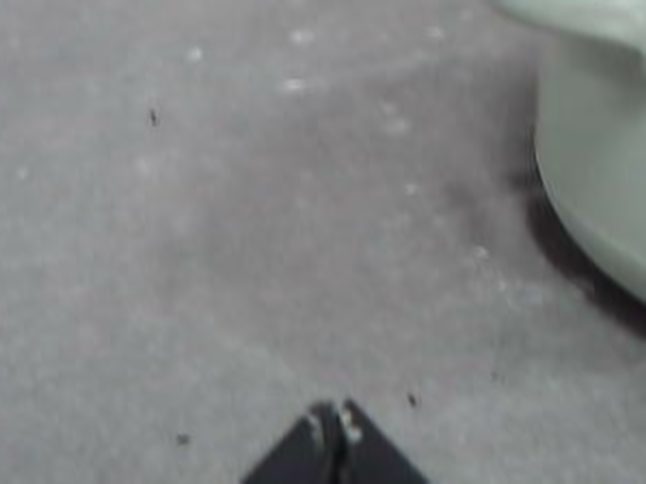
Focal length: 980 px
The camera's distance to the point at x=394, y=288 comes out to 0.37 meters.
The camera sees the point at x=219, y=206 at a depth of 0.44 meters.
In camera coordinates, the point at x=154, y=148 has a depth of 0.49 meters.
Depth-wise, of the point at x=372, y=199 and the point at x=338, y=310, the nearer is the point at x=338, y=310.
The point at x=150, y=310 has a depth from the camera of 0.37 meters.
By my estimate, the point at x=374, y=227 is 0.41 meters from the camera.
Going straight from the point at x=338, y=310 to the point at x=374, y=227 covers 0.06 meters.
